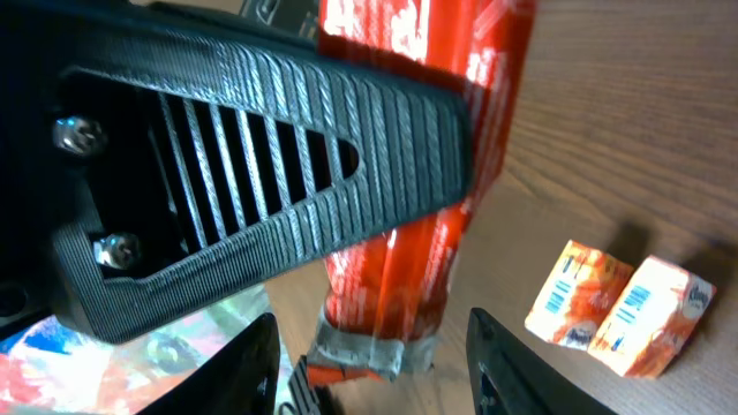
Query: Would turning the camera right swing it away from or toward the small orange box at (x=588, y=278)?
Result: Toward
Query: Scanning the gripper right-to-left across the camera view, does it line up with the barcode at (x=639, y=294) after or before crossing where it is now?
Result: Before
